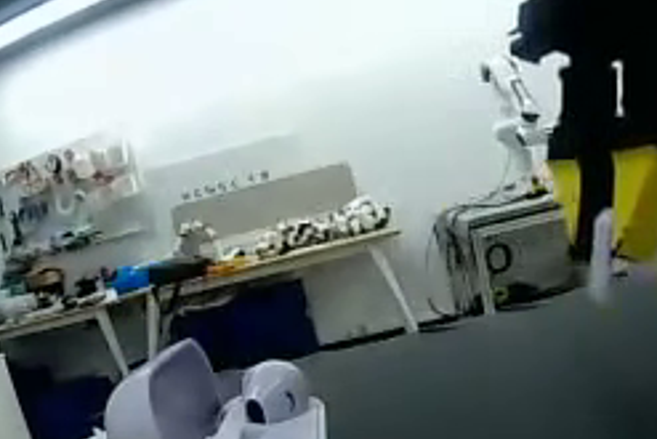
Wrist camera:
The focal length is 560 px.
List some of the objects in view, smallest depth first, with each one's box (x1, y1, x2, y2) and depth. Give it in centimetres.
1. white wireless earbud: [242, 362, 311, 423]; 11.9 cm
2. white workbench: [144, 229, 418, 357]; 268.8 cm

